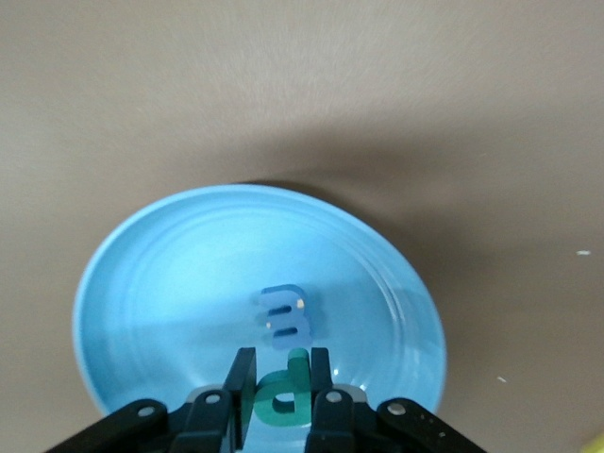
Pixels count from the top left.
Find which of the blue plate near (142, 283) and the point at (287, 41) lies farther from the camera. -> The blue plate near (142, 283).
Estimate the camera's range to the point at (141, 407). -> Around 0.109 m.
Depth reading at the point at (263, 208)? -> Around 0.183 m.
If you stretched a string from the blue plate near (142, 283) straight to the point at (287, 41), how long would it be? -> Around 0.146 m.
